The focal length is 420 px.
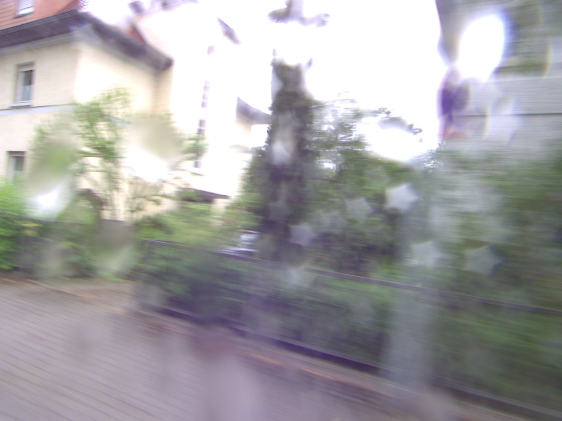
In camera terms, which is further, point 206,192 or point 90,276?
point 206,192

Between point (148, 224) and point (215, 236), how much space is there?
696 cm

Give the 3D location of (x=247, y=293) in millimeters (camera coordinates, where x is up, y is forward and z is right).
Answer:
(-904, 4734, -385)

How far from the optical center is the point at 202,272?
5146mm

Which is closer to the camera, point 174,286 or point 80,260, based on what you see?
point 174,286

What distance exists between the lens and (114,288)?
7.93 metres

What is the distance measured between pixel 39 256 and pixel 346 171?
6867 mm

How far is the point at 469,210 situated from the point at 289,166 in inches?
142

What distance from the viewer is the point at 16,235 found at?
6.73 meters

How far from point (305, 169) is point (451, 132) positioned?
7.83 feet

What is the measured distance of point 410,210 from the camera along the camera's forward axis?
13.2m

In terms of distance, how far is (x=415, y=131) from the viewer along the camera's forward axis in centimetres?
365

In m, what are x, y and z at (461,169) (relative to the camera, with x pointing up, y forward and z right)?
(0.57, 6.50, 2.63)

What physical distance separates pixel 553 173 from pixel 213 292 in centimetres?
400

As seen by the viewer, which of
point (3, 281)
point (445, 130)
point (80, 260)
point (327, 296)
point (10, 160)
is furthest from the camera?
point (10, 160)

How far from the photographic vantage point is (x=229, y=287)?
4873mm

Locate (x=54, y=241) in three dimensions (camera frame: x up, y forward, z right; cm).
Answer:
(-53, 730, -411)

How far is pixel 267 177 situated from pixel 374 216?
778 centimetres

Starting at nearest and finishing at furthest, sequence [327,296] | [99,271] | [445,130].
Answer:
[445,130] → [327,296] → [99,271]

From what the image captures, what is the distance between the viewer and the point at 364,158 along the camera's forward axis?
903cm

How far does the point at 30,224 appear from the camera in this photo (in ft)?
21.9

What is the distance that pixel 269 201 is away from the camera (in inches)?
222

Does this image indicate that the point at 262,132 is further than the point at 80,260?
No
